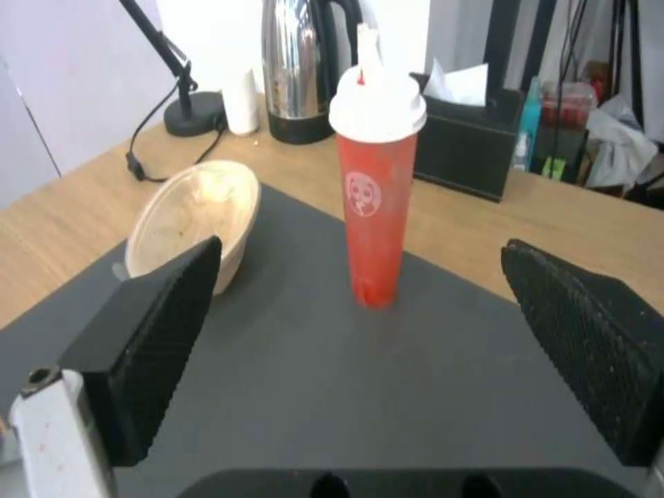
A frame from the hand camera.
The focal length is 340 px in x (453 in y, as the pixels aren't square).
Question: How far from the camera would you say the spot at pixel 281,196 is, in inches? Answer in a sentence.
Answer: Measured from the camera, the spot at pixel 281,196 is 22 in away.

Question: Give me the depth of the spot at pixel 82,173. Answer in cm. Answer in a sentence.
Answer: The distance from the camera to the spot at pixel 82,173 is 66 cm.

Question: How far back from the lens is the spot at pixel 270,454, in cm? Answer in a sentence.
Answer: From the viewpoint of this photo, the spot at pixel 270,454 is 30 cm away.

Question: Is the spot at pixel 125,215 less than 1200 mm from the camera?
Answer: yes

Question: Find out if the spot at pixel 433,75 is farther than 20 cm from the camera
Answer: yes

